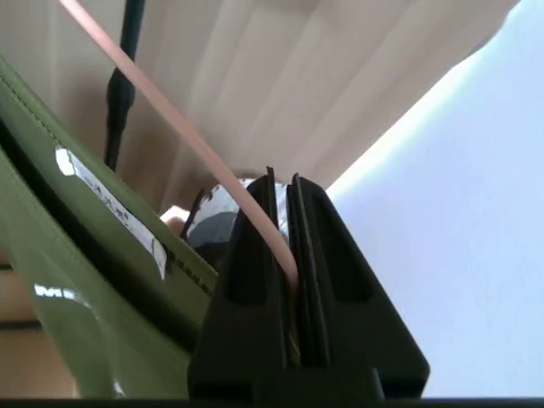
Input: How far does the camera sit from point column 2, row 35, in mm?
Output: 568 millimeters.
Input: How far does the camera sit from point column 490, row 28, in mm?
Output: 810 millimeters.
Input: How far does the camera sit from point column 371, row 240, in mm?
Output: 1117 millimeters.
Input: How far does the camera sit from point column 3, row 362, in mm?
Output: 875 millimeters.
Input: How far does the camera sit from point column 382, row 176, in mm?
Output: 1082 millimeters.
